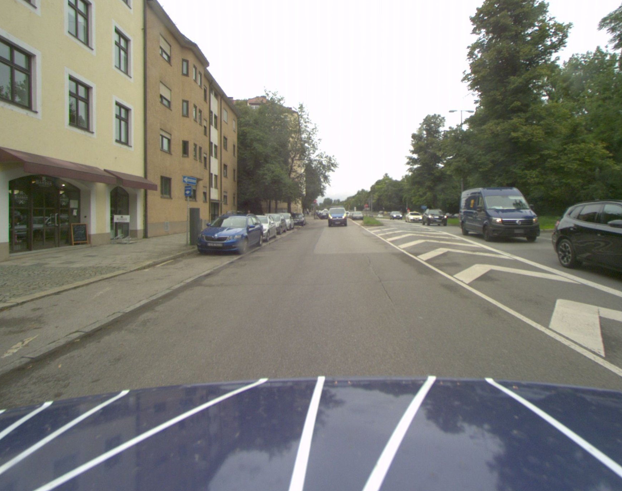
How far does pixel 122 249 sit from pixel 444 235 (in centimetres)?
1632

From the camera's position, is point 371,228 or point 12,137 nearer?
point 12,137

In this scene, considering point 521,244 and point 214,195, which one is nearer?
point 521,244

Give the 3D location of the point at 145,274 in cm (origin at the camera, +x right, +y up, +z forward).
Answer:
(-450, -76, 928)

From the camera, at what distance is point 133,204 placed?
1655 cm

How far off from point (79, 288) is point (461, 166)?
26642 mm

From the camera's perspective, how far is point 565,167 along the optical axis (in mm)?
22198

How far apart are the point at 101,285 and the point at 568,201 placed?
7253cm

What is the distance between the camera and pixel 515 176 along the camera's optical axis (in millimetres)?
24592

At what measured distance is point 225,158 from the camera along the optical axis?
3225cm

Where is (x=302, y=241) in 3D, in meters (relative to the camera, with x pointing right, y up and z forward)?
(-0.43, 0.29, 18.57)

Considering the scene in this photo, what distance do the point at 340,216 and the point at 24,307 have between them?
28.2 metres

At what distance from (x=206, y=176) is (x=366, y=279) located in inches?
869

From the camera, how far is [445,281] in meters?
7.55

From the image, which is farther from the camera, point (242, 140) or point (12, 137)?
point (242, 140)

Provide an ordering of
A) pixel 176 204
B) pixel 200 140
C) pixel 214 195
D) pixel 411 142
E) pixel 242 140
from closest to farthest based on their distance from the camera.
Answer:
pixel 176 204 → pixel 200 140 → pixel 214 195 → pixel 242 140 → pixel 411 142

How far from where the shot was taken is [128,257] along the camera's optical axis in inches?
459

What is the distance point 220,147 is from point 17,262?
22430 mm

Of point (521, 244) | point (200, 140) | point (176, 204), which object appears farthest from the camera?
point (200, 140)

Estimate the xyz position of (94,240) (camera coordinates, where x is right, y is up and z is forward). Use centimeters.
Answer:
(-869, 24, 1356)

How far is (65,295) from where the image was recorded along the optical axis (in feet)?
22.9

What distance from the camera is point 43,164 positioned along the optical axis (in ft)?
34.1

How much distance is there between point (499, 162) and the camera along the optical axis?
25.2m
